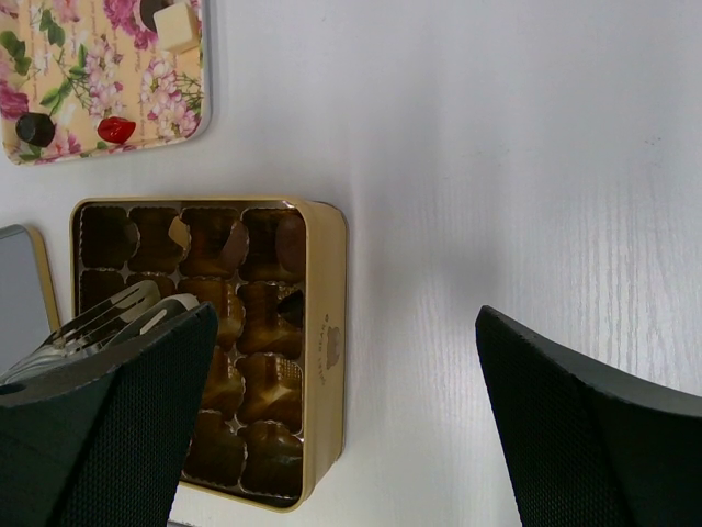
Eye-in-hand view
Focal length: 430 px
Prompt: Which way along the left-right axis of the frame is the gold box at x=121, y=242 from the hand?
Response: left

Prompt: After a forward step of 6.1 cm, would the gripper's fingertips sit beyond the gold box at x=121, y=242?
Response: no

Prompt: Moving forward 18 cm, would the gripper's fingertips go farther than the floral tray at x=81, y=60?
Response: no

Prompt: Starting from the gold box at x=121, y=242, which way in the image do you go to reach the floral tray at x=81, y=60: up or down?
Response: up

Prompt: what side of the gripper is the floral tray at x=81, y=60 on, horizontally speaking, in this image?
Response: left

